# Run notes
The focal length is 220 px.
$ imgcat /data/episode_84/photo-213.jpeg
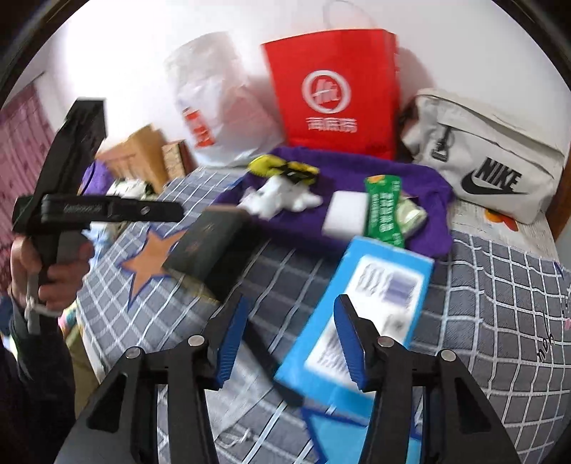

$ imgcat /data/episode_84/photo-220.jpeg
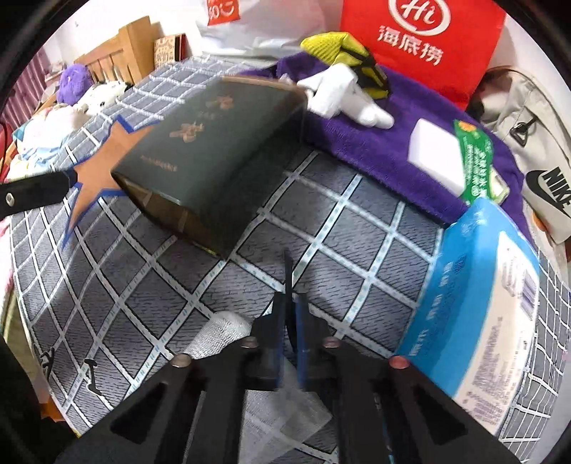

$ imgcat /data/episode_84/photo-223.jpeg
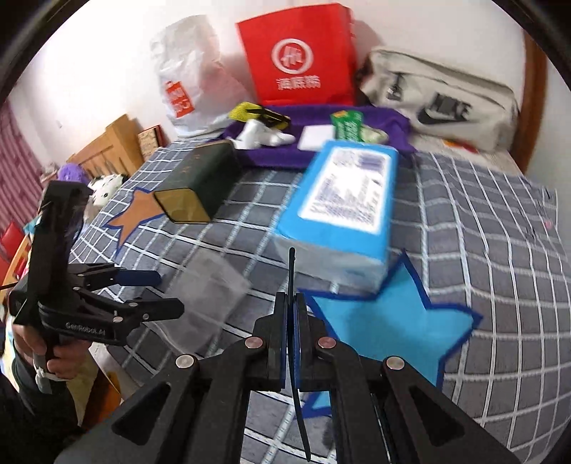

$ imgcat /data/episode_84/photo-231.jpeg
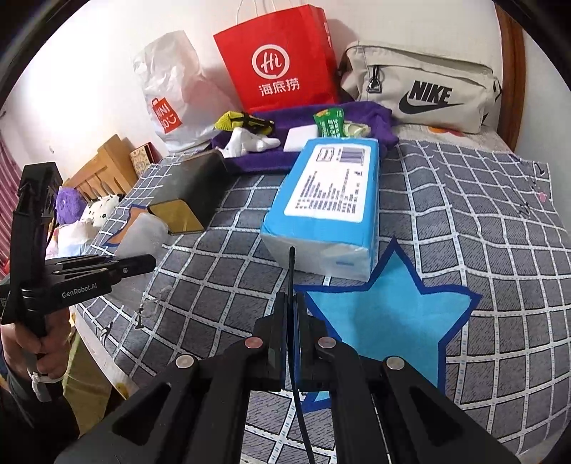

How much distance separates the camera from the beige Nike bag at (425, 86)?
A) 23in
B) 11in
B) 11in
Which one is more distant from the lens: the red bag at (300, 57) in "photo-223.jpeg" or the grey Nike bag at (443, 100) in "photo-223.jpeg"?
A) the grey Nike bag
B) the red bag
B) the red bag
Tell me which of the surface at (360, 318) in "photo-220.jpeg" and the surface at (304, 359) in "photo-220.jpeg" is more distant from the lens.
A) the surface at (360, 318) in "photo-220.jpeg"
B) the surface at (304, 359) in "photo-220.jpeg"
A) the surface at (360, 318) in "photo-220.jpeg"
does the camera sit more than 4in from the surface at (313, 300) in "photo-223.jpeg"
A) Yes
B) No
A) Yes
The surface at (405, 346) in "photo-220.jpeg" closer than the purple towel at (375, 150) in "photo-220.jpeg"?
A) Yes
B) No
A) Yes
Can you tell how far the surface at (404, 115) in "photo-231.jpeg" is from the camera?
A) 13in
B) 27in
A) 13in
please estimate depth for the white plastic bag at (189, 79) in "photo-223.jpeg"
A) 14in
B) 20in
A) 14in
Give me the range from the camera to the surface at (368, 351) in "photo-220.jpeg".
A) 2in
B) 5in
B) 5in
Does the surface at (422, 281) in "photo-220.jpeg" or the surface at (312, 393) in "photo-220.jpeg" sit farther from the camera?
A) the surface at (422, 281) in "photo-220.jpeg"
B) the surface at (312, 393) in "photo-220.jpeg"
A) the surface at (422, 281) in "photo-220.jpeg"
